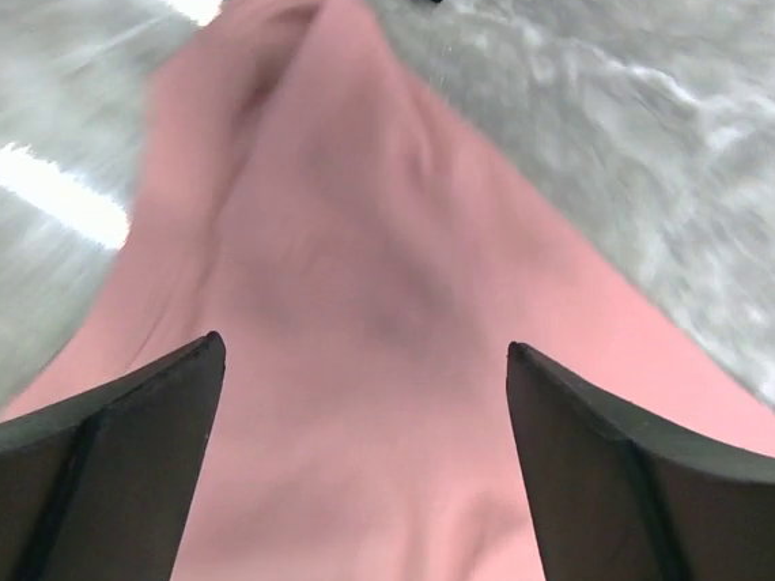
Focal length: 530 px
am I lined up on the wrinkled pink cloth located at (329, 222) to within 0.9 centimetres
no
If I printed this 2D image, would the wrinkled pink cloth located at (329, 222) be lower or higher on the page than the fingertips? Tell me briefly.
In the 2D image, the wrinkled pink cloth located at (329, 222) appears higher than the fingertips.
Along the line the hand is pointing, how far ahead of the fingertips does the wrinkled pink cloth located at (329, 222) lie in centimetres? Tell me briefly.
Approximately 6.4 centimetres.
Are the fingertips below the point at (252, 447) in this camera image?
No.
